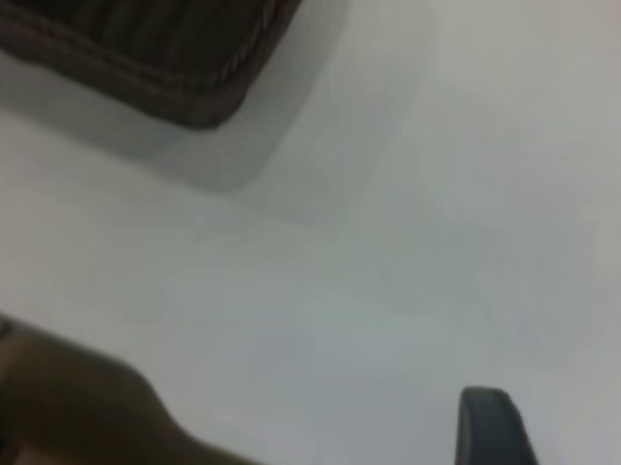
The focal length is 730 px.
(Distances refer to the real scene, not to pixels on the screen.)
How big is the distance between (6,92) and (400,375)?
1.030 ft

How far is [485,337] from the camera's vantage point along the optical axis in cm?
43.4

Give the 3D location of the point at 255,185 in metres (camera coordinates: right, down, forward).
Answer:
(-0.035, -0.030, 0.469)

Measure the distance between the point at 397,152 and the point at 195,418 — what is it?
21.4cm

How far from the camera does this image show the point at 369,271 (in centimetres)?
44.8

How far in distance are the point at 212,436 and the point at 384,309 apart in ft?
0.41

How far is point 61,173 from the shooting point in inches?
18.39

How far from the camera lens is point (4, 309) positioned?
43.0 centimetres

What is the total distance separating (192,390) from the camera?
41.5cm

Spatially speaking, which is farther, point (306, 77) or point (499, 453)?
point (306, 77)

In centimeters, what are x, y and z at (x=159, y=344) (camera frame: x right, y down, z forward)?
(-8.8, 6.6, 42.5)

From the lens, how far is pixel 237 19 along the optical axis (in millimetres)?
511

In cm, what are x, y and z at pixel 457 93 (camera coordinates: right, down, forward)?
(10.1, -9.5, 50.3)

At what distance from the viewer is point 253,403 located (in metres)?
0.41

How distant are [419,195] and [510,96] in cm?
10.2

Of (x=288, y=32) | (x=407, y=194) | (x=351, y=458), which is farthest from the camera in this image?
(x=288, y=32)

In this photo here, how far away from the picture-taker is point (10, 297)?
433 millimetres

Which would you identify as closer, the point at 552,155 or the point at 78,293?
the point at 78,293

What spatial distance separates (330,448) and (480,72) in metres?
0.28

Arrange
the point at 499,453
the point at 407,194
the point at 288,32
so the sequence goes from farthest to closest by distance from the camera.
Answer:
the point at 288,32 → the point at 407,194 → the point at 499,453

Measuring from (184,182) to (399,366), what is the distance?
0.584 feet

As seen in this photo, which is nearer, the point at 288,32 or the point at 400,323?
the point at 400,323

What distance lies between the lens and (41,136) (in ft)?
1.56
